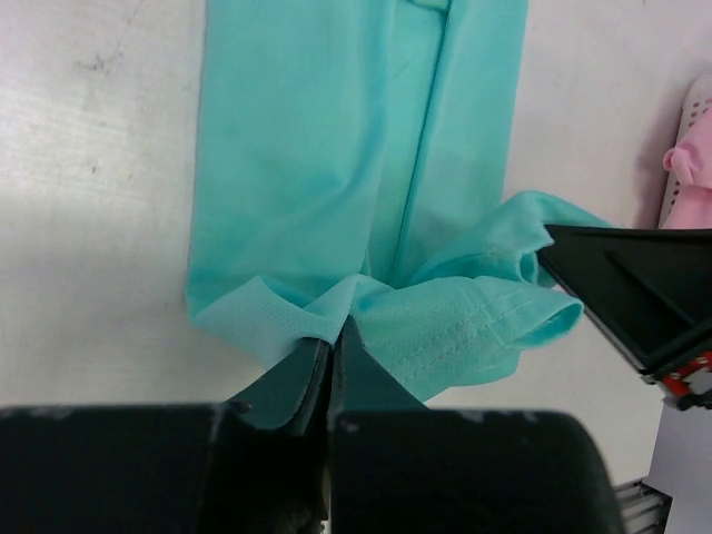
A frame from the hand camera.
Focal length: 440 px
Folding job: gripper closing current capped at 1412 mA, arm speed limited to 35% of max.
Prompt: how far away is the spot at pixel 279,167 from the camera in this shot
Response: The camera is 23.9 cm from the spot at pixel 279,167.

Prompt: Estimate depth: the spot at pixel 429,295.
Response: Somewhere near 15.7 cm.

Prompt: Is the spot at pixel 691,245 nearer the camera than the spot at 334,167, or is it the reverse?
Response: Going with the spot at pixel 691,245.

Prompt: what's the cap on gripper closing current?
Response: 1412 mA

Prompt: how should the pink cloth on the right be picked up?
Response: Pinch a loose fold gently and lift slowly so it doesn't snag on anything.

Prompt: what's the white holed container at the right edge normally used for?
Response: It's normally used for holding or storing loose items.

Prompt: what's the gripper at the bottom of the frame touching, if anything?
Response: turquoise fabric

